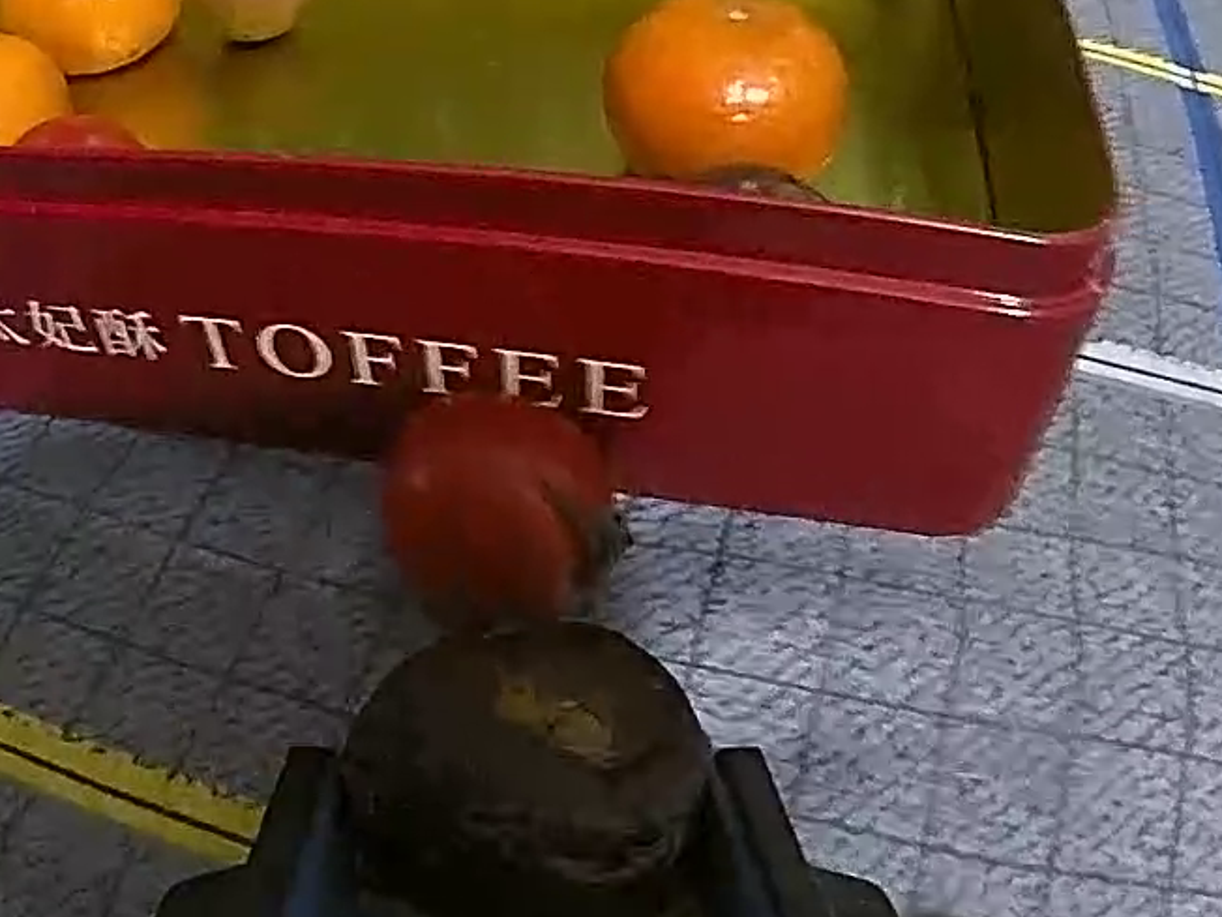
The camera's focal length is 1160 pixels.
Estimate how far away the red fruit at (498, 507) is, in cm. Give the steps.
Actual size ≈ 2.7 cm
Edges: (383, 518), (613, 498)
Size in the image = sqrt((613 - 383)^2 + (518 - 498)^2) = 231 px
Distance from the camera = focal length * actual size / size in the image = 1160 * 2.7 / 231 = 13.6 cm
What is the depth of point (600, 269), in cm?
12.8
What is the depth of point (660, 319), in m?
0.13
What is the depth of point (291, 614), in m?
0.15
